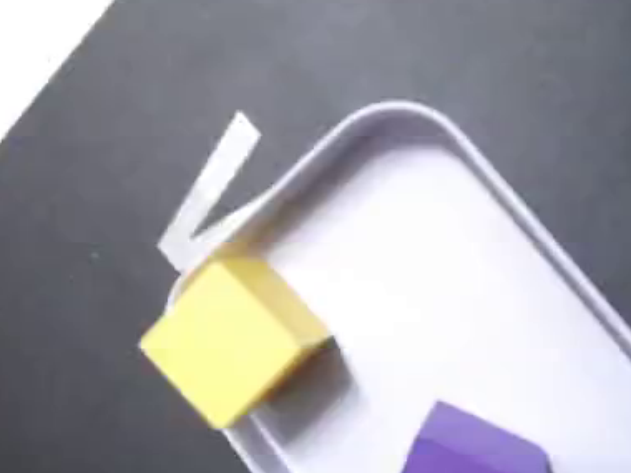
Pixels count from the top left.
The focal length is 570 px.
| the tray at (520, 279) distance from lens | 5.2 in |
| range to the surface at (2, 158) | 7.1 in |
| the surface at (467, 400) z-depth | 5.3 in |
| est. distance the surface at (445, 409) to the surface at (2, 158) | 5.7 in |
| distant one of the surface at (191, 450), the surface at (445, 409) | the surface at (191, 450) |
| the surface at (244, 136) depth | 6.0 in |
